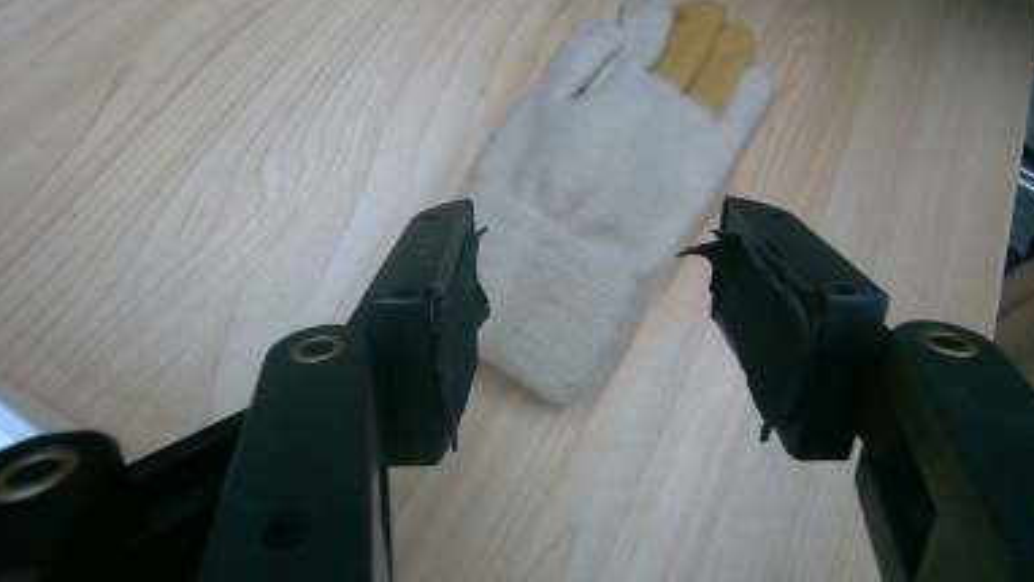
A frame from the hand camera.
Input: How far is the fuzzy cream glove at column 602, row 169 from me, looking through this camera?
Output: 9.3 in
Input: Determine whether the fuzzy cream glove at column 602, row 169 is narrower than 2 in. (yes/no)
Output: No
